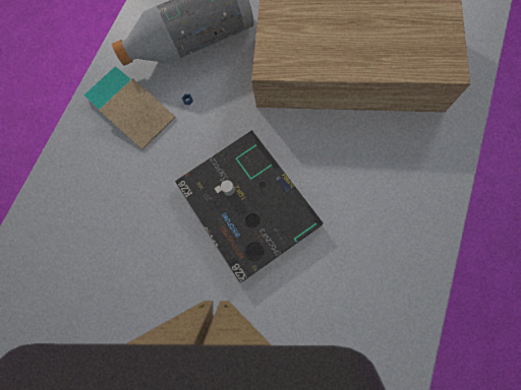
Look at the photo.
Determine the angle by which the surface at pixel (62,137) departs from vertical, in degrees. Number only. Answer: 90
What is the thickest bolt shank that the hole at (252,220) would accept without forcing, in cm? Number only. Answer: 1.7
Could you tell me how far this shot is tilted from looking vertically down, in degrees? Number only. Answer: 16
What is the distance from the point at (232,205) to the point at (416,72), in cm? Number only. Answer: 25.7
